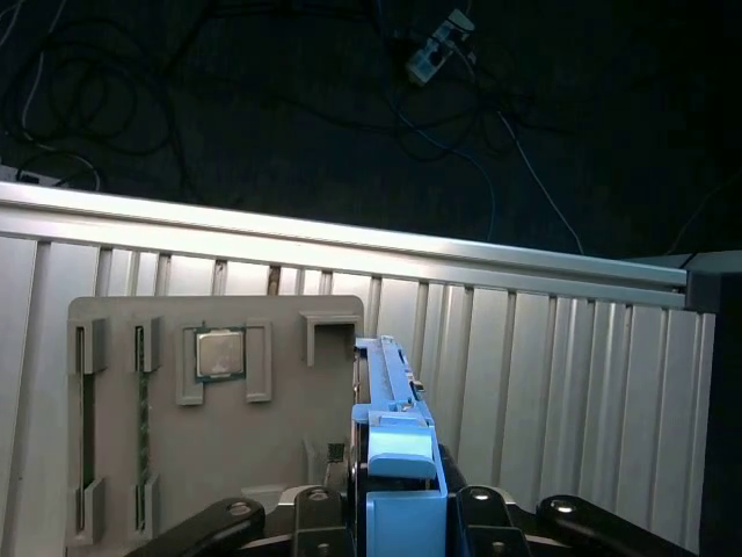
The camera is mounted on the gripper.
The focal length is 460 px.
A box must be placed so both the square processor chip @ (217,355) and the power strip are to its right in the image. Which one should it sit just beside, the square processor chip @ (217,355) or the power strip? The square processor chip.
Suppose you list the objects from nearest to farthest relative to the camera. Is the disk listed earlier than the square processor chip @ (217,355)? Yes.
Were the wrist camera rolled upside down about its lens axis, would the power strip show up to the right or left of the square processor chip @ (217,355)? Left.
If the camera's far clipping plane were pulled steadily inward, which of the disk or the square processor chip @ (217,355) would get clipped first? The square processor chip.
